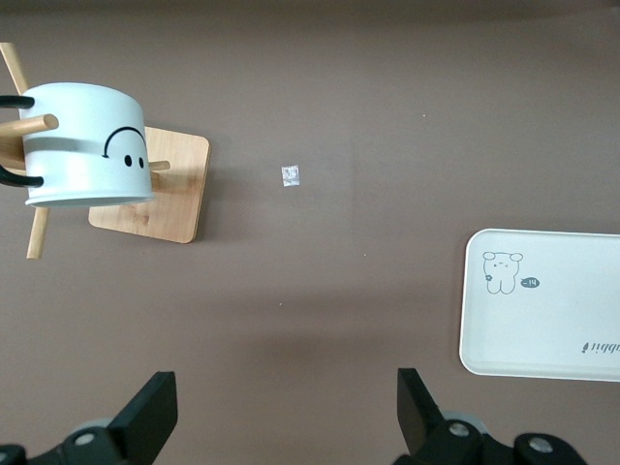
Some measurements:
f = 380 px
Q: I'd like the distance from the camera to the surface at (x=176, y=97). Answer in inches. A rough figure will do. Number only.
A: 22
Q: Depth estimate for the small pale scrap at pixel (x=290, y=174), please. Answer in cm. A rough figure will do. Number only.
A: 56
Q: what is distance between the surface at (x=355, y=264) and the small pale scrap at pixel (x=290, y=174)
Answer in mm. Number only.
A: 165
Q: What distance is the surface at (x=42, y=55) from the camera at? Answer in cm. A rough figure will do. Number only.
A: 56
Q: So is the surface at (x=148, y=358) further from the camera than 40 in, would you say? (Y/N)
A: N
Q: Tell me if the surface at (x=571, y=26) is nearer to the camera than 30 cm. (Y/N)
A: N
